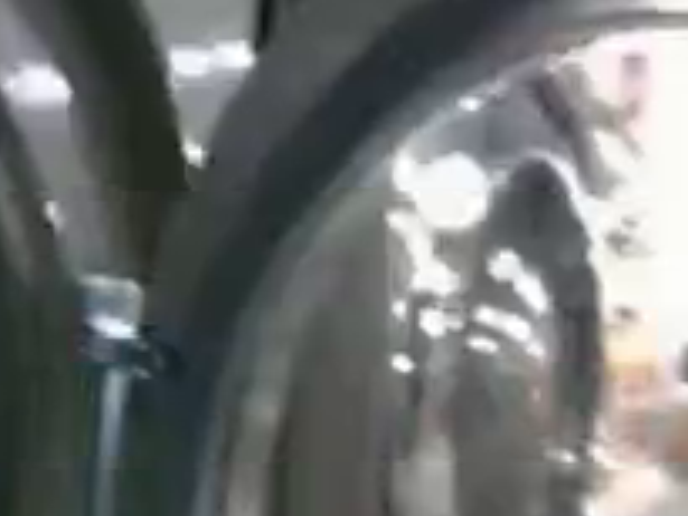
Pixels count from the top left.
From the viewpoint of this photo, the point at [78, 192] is 476 millimeters away.
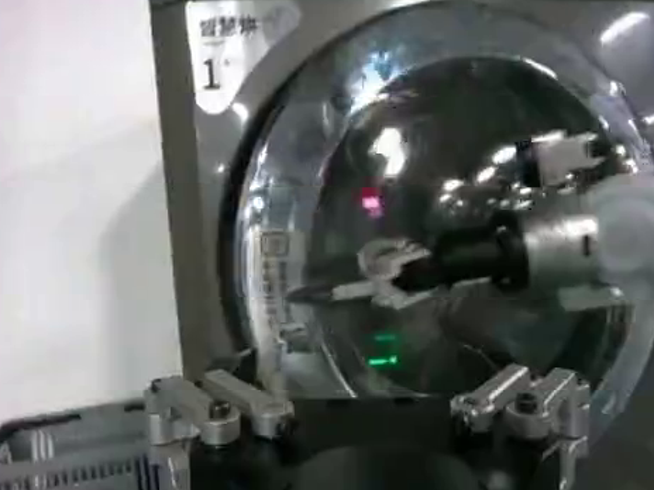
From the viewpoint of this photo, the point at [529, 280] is 389 millimeters away.
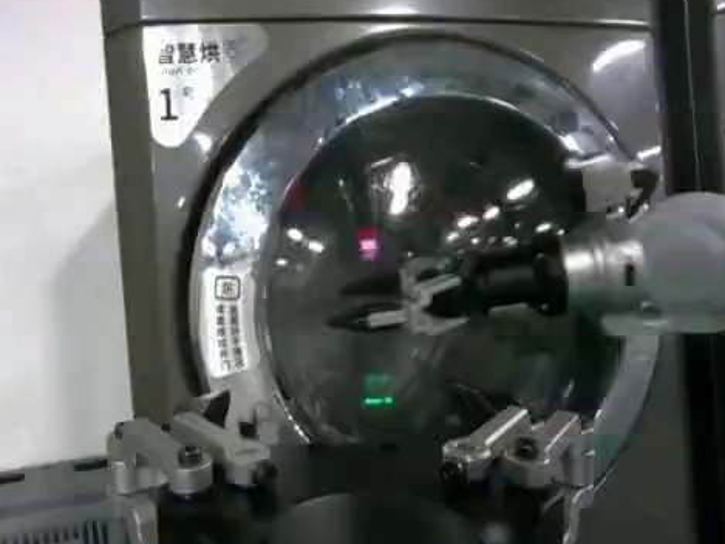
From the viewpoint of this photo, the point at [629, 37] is 675 millimeters away.
